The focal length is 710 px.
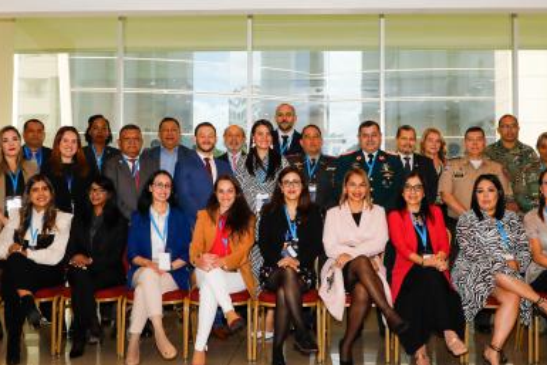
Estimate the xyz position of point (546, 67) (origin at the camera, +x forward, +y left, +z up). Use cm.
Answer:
(885, -347, 146)

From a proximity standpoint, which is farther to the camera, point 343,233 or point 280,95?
point 280,95

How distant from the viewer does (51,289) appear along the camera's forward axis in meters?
5.26

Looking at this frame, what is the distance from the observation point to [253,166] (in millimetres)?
5871

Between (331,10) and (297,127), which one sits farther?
(297,127)

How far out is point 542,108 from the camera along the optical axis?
8.86 metres

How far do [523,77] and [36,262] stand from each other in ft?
21.0

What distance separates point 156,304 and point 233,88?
4.83 metres

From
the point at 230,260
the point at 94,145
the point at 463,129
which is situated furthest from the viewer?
the point at 463,129

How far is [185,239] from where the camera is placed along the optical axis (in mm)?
5357

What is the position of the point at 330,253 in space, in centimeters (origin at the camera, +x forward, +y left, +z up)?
(504, -40, -50)

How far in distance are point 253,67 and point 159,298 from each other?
4878mm

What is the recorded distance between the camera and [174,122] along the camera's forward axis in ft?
20.2

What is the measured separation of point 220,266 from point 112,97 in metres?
4.97

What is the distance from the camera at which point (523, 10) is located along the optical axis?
7467 millimetres

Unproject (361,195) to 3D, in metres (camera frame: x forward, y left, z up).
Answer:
(5.06, -0.63, -0.09)

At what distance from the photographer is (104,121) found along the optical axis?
6433 millimetres

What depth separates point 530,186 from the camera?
231 inches

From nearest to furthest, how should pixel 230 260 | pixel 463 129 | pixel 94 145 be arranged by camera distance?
pixel 230 260 → pixel 94 145 → pixel 463 129

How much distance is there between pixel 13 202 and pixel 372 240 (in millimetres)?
2698

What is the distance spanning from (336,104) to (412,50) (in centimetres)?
120

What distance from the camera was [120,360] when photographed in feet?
16.6

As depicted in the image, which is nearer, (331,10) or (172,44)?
(331,10)
